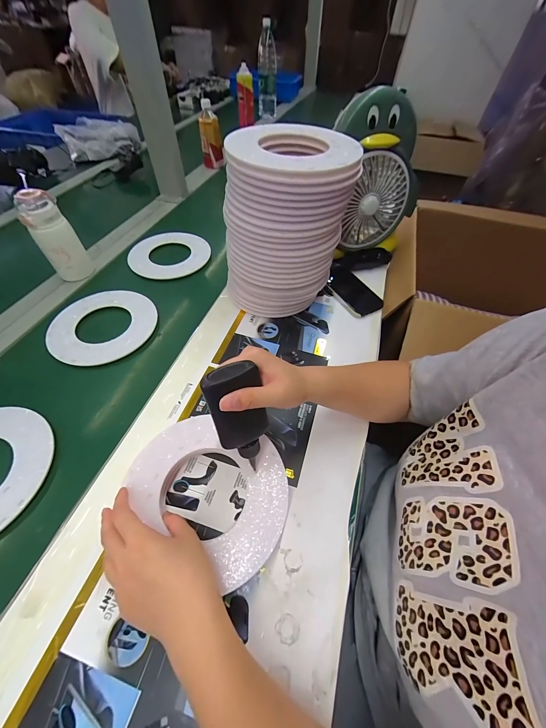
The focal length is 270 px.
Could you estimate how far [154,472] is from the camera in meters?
0.333

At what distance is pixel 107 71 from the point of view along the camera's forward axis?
1.419 meters

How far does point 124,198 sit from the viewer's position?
39.07 inches

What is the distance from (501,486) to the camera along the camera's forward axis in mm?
231

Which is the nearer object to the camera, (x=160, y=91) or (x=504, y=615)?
(x=504, y=615)

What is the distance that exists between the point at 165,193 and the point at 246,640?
108.5cm

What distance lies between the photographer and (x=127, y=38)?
65.2 cm

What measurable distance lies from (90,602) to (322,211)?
54.7cm

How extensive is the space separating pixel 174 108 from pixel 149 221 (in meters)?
1.428

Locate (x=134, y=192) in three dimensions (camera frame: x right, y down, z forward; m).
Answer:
(-0.513, -0.634, 1.001)

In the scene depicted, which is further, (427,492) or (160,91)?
(160,91)

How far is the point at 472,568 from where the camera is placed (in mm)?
217

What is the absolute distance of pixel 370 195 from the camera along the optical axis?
1.841 feet

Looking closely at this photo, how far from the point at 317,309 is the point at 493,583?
469 millimetres

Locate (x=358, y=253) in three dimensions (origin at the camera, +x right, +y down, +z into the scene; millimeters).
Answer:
(208, -270, 660)

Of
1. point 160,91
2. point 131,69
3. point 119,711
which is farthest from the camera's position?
point 160,91

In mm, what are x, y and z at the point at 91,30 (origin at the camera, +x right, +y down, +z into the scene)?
(-891, -1635, 1330)

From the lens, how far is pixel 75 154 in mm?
977

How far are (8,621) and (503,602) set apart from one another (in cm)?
44.7

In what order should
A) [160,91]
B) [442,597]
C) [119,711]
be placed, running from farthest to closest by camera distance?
1. [160,91]
2. [119,711]
3. [442,597]

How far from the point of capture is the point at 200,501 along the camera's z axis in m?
0.350

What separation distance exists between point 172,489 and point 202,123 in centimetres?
115.3

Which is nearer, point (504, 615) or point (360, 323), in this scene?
point (504, 615)
